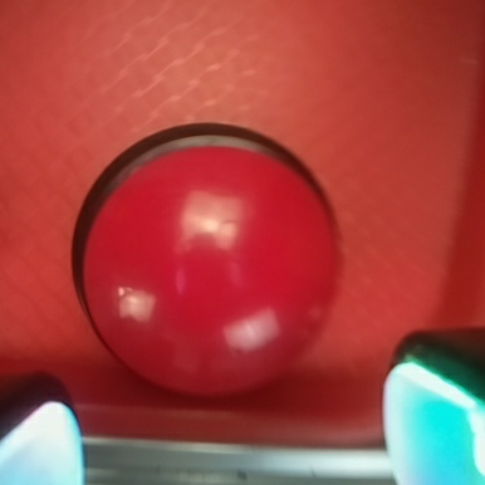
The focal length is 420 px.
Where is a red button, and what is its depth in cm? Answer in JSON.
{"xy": [210, 268], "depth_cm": 10.7}
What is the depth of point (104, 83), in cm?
13.2
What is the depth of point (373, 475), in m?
0.150
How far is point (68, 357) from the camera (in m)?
0.143
